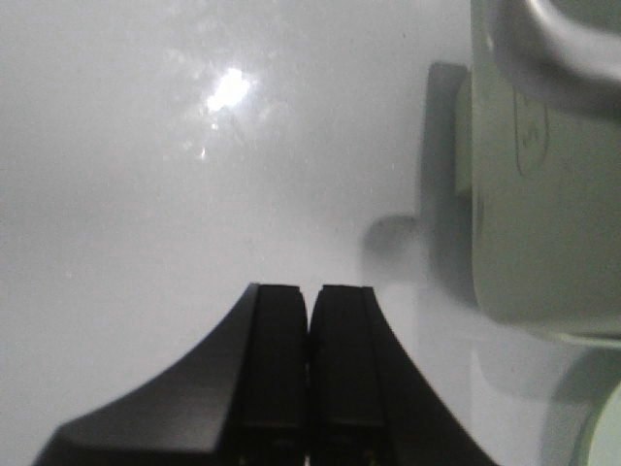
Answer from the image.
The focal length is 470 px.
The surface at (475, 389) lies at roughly thirty-three centimetres from the camera.
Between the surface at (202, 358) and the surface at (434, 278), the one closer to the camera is the surface at (202, 358).
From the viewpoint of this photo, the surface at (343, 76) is thirty-seven centimetres away.
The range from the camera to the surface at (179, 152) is thirty-three centimetres.
